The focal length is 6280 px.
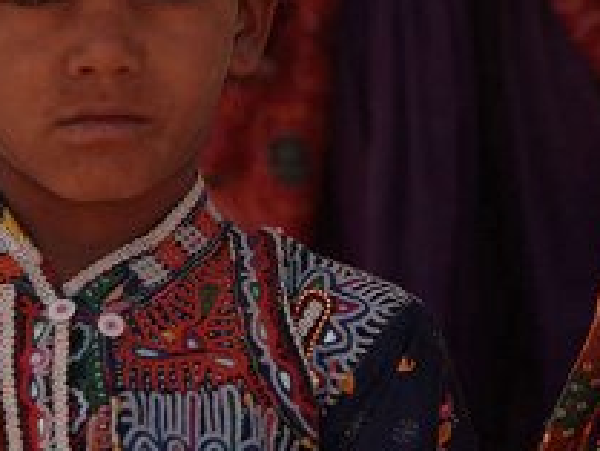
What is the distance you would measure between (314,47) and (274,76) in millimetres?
84

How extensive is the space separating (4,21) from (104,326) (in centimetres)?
32

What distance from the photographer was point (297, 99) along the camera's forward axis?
7266mm

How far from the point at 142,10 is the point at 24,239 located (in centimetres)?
25

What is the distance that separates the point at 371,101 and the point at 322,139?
0.41ft

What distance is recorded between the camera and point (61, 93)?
5.90 m

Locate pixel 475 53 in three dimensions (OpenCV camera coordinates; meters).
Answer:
(0.20, -0.20, 7.28)

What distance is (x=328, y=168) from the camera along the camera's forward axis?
7349mm

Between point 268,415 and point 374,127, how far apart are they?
4.43ft

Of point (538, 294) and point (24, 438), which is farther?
point (538, 294)

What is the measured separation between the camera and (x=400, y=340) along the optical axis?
5948mm

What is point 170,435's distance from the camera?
228 inches

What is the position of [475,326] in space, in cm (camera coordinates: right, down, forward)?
(20, 11, 719)

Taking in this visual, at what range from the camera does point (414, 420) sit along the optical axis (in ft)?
19.3

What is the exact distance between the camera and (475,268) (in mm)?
7186

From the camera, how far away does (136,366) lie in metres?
5.84

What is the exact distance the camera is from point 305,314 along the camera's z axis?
598cm

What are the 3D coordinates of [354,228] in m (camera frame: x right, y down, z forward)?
(0.06, 0.00, 7.27)

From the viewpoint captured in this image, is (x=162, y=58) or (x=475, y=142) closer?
(x=162, y=58)

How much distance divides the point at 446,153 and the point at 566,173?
0.16 metres

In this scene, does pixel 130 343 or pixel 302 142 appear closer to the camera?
pixel 130 343
